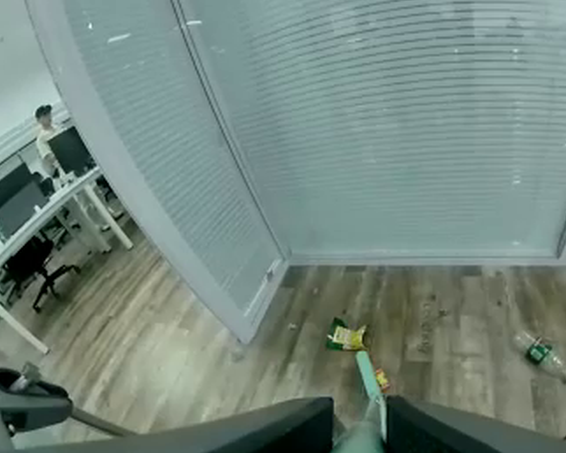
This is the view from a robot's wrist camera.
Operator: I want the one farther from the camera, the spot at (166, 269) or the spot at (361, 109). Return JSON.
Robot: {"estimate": "spot at (166, 269)"}
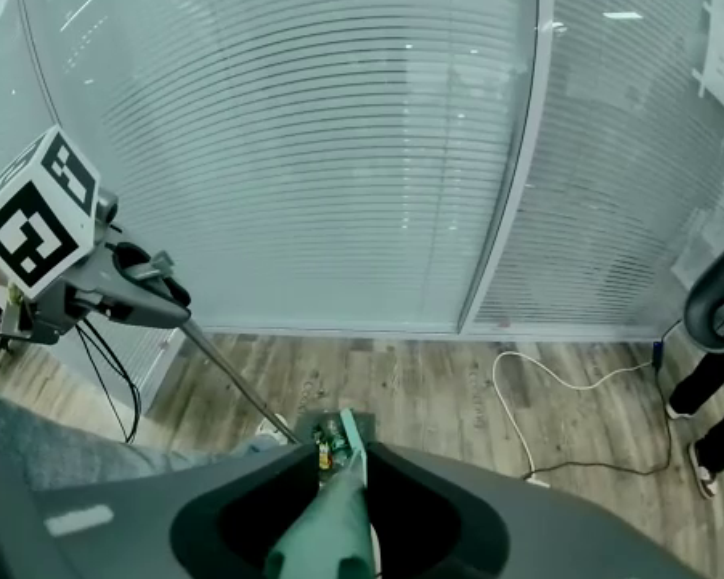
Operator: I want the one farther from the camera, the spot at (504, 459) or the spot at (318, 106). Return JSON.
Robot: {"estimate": "spot at (504, 459)"}
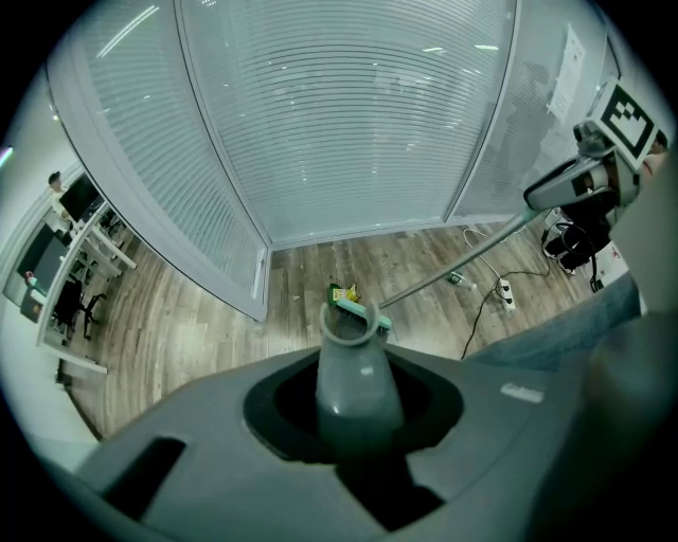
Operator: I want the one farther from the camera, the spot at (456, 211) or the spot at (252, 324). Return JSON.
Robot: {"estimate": "spot at (456, 211)"}
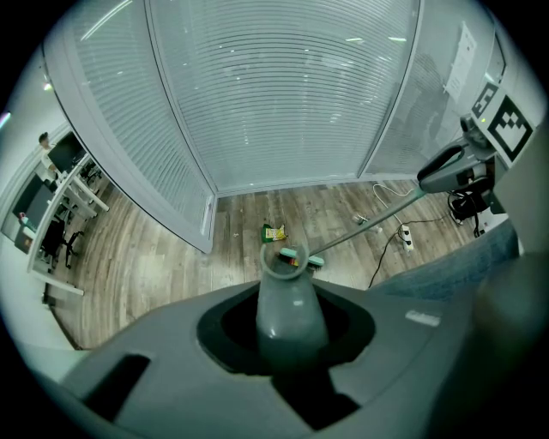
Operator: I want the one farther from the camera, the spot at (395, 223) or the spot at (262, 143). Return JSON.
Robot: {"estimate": "spot at (395, 223)"}
